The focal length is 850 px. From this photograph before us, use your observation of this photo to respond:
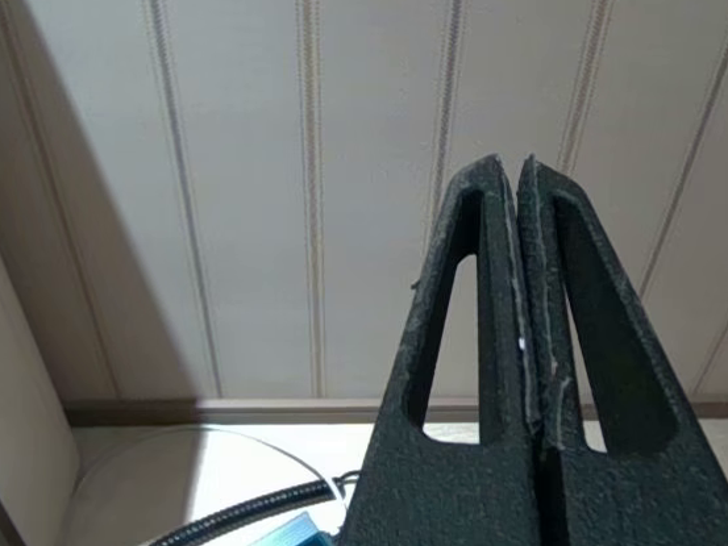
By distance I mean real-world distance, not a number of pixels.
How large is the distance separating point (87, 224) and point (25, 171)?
0.09 metres

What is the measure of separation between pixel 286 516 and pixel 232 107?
21.76 inches

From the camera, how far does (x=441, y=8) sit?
0.76 meters

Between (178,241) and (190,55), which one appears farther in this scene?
(178,241)

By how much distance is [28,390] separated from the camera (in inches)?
41.17

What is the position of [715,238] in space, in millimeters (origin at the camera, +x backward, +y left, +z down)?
(-976, -417, -40)

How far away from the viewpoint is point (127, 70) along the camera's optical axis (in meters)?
0.82

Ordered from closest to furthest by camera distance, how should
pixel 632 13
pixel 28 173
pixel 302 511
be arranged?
pixel 632 13 → pixel 28 173 → pixel 302 511

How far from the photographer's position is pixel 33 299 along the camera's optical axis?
1.08m

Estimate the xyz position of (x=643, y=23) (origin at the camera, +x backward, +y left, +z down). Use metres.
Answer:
(-0.758, -0.260, -0.232)

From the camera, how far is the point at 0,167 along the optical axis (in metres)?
0.92

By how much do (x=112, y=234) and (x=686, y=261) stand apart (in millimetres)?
681

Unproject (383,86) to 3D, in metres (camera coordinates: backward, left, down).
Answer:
(-0.829, -0.020, -0.184)

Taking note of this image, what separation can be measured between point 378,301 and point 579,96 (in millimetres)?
388

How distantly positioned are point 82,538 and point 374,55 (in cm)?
74.8

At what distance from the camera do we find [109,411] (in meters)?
1.25

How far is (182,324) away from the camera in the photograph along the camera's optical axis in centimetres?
112.4

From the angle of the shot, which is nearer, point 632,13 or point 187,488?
point 632,13

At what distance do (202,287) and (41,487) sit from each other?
309 millimetres

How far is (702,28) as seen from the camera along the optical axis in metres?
0.76

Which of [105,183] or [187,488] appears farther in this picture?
[187,488]

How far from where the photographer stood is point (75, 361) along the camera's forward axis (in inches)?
46.49

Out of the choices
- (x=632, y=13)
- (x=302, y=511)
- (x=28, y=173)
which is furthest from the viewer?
(x=302, y=511)
